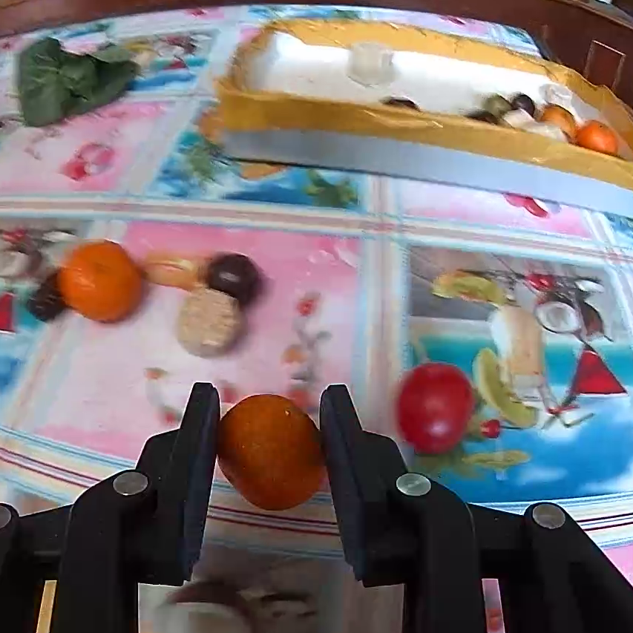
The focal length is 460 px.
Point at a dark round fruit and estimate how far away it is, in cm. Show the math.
Pixel: (232, 276)
Edge pixels: (210, 261), (259, 291)
Size in pixels = √((259 - 210)² + (291 - 261)²) = 57 px
Physical size ≈ 2.4 cm
Depth = focal length × physical size / size in pixels = 460 × 2.4 / 57 = 19.4 cm
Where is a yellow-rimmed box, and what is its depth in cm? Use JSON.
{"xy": [286, 112], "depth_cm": 23.6}
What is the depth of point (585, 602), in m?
0.043
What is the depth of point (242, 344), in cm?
18.8
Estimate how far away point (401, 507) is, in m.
0.070
